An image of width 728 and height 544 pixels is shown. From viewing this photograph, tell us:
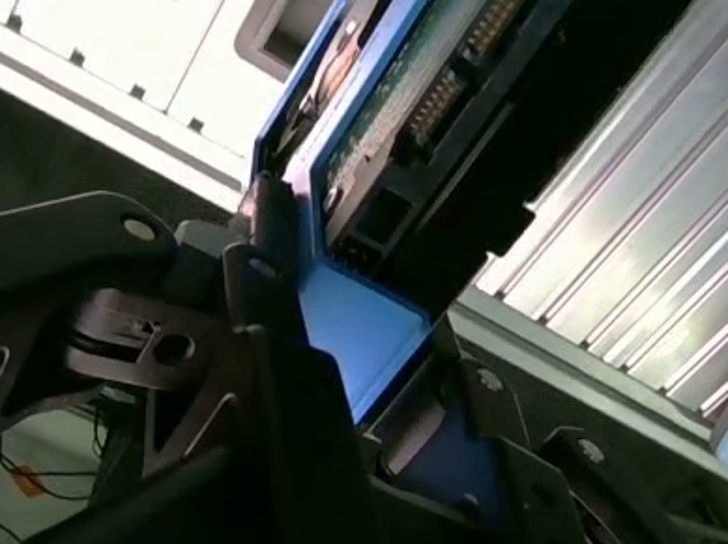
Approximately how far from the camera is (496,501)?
0.096 m

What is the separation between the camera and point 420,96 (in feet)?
0.407

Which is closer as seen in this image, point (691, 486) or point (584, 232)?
point (584, 232)

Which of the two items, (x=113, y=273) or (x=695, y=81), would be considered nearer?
(x=113, y=273)

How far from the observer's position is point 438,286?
132mm

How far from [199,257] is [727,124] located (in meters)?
0.456

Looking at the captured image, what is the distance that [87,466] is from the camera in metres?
1.427

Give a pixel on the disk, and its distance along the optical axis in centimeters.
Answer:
(435,40), 13.1 centimeters

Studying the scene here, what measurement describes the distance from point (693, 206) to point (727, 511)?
134.1 cm

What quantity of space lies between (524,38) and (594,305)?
45.3 cm

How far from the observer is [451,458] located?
0.113 meters

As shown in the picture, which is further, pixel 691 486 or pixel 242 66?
pixel 691 486

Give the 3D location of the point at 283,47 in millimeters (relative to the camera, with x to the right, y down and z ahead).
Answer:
(-46, -126, 421)

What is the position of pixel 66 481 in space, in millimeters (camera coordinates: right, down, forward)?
(-609, 430, 1443)

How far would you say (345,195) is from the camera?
137 millimetres

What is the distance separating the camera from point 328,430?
85 millimetres

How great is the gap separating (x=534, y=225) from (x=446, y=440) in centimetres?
40.7

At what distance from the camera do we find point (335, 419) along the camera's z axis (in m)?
0.087
